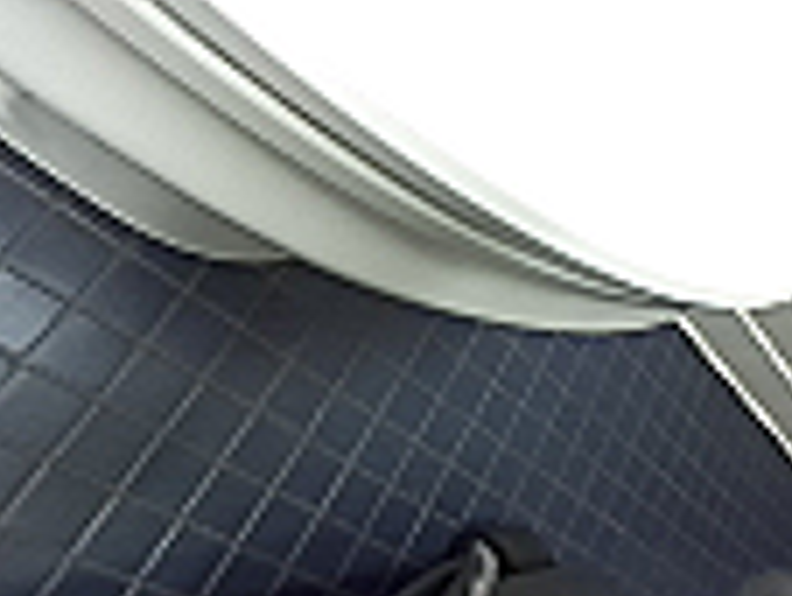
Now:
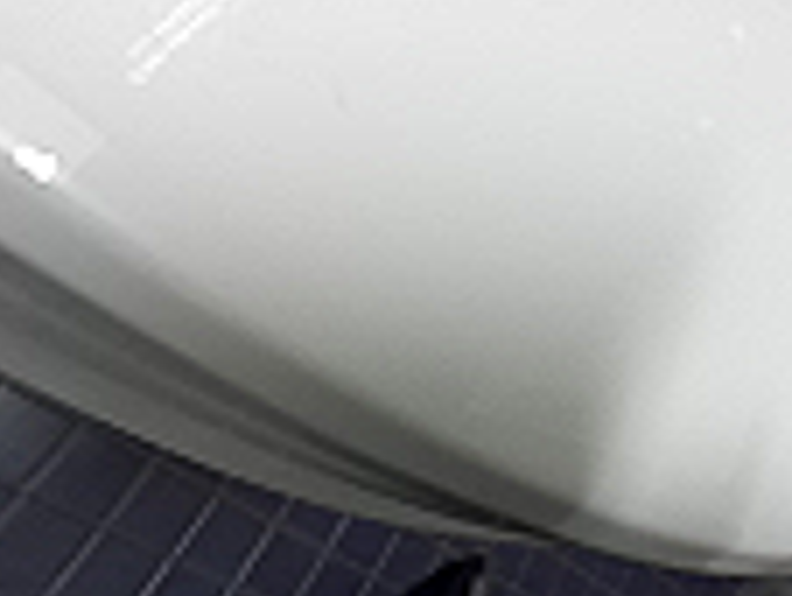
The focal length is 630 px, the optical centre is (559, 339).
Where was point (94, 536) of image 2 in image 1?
[91, 407]
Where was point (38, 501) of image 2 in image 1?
[38, 372]
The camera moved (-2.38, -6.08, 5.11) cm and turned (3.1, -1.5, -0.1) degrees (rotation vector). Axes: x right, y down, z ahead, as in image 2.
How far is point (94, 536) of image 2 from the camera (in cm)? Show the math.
Same point in image 1: (91, 407)
Lens distortion: small
Corrected for the turn = (91, 407) rotated by (-3.1, 1.5, 0.1) degrees = (113, 439)
Shift in y = 439 - 536 = -97 px
Pixels from centre = 439 - 339 = 100 px
Depth = (focal length · move down - pixels from centre · move ahead) / shift = (630 · (-6.08) - 100 · 5.11) / (-97) = (-3830.4 - 511) / (-97) = -4341.4 / (-97) = 44.8 cm
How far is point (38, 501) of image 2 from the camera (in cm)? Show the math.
Same point in image 1: (38, 372)
Lens distortion: small
Corrected for the turn = (38, 372) rotated by (-3.1, 1.5, 0.1) degrees = (63, 404)
Shift in y = 404 - 501 = -97 px
Pixels from centre = 404 - 339 = 65 px
Depth = (focal length · move down - pixels from centre · move ahead) / shift = (630 · (-6.08) - 65 · 5.11) / (-97) = (-3830.4 - 332.15) / (-97) = -4162.55 / (-97) = 42.9 cm
